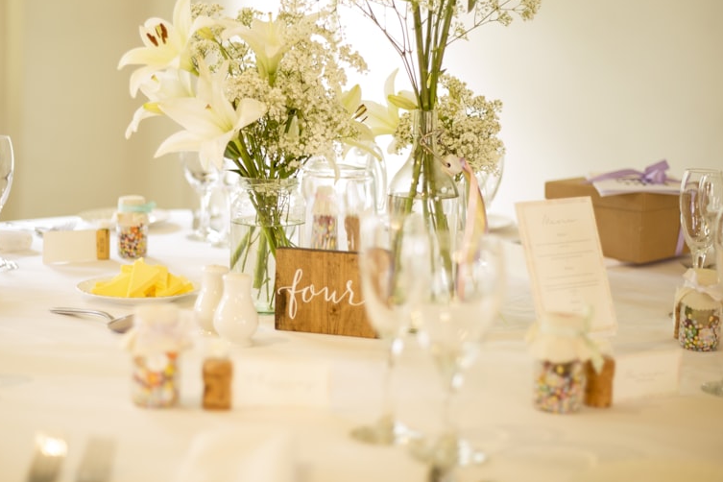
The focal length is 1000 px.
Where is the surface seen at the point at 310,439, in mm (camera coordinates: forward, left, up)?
(1190, 61, -235)

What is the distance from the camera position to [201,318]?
1631mm

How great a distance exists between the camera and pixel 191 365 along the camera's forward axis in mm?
1438

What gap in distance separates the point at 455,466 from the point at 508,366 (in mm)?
444

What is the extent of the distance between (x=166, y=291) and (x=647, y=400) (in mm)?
892

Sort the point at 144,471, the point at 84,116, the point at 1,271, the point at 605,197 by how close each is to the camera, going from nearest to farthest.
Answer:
the point at 144,471
the point at 1,271
the point at 605,197
the point at 84,116

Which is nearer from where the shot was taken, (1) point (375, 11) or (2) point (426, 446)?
(2) point (426, 446)

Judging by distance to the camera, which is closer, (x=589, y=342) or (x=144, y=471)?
(x=144, y=471)

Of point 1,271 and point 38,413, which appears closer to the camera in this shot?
point 38,413

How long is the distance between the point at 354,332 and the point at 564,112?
97.9 inches

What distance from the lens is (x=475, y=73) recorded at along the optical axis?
420 centimetres

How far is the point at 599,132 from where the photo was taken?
3.83m

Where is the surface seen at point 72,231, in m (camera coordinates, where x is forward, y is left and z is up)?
(2.20, 0.64, 0.02)

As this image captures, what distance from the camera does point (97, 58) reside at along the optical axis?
5.28 m

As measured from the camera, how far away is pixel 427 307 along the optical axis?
1.10m

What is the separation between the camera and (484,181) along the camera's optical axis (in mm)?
2141

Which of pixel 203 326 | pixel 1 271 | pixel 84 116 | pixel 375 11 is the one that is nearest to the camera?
pixel 203 326

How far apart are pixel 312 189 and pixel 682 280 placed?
943mm

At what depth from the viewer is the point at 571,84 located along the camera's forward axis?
389cm

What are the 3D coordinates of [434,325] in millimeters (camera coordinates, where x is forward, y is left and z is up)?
(1102, -80, -93)

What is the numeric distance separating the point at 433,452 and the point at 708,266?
1.06 m

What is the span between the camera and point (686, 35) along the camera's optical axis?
3.54 metres

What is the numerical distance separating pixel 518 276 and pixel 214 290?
87cm
